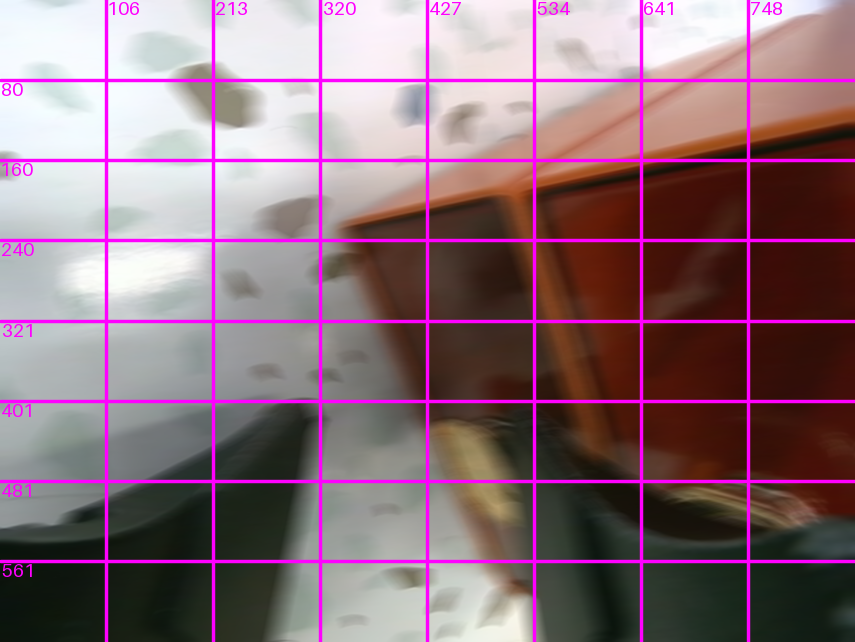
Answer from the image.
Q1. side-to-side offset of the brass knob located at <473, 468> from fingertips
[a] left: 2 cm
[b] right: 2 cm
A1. b

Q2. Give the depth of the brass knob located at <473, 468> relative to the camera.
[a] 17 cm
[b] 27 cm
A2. a

